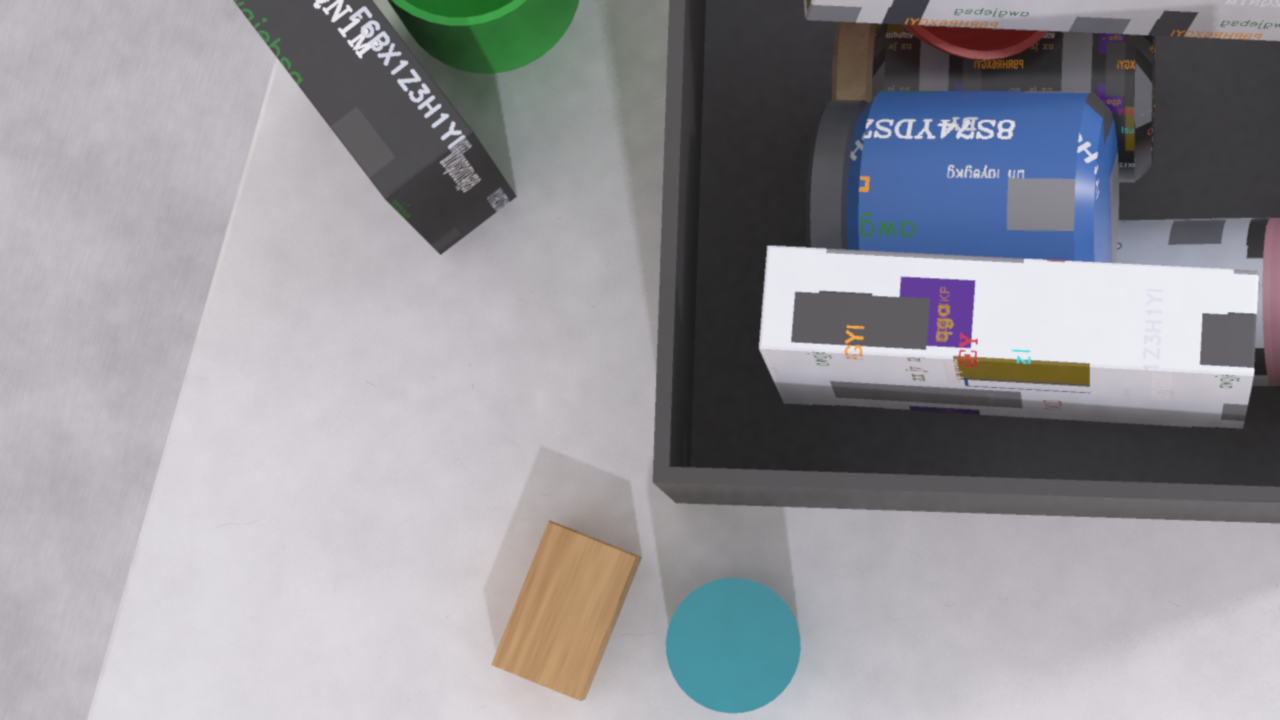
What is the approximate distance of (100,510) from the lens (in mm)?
2207

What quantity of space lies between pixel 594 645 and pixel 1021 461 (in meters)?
0.19

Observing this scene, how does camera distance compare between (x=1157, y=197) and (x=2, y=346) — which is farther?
(x=2, y=346)

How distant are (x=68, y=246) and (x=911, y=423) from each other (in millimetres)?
1042

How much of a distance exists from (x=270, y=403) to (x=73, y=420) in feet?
3.00

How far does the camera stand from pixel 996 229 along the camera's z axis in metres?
1.13

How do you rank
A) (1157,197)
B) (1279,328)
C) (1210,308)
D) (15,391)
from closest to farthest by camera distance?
(1210,308) → (1279,328) → (1157,197) → (15,391)

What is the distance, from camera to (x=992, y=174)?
113.2 centimetres

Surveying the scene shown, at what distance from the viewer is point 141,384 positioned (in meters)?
2.21

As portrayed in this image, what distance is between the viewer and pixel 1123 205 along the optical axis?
1315 millimetres

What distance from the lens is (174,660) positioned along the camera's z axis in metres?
1.32

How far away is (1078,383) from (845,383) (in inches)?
3.24

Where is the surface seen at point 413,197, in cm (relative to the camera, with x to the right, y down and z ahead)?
(-8.2, -5.9, 118.0)

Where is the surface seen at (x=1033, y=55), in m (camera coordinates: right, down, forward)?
(0.145, -0.112, 1.203)

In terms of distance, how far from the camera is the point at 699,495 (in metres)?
1.21

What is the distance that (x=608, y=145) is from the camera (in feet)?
4.36

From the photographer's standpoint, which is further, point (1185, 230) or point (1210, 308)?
point (1185, 230)
